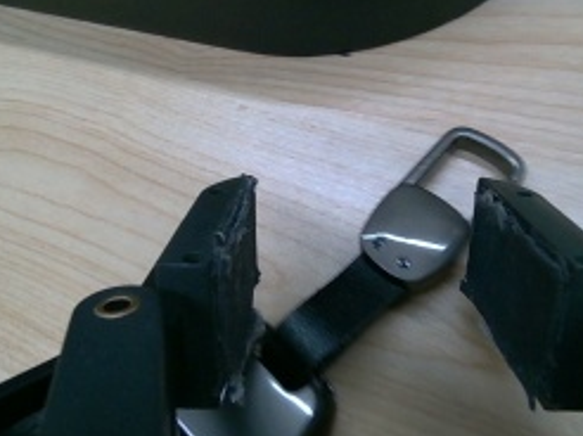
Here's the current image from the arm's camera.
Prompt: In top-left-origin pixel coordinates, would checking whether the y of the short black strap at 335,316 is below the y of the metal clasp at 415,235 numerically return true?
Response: no

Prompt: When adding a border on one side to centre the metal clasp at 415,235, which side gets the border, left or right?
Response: right

